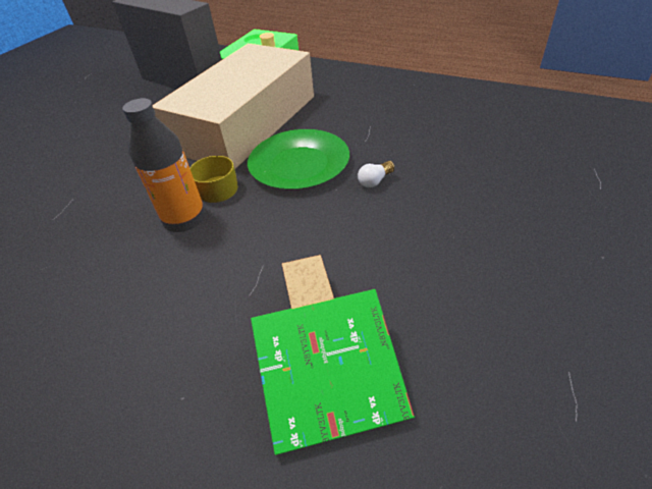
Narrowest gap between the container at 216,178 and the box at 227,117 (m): 0.014 m
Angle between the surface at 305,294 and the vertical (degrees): 90 deg
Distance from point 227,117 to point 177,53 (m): 0.279 m
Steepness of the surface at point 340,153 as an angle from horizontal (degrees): 14 deg
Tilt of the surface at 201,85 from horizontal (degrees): 0 deg
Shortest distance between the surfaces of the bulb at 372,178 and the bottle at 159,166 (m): 0.211 m
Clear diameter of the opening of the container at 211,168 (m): 0.059 m
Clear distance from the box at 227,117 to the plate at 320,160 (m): 0.010 m
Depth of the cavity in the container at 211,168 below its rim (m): 0.034 m
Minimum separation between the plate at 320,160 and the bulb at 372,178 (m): 0.025 m
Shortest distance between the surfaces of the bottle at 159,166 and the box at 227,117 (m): 0.081 m
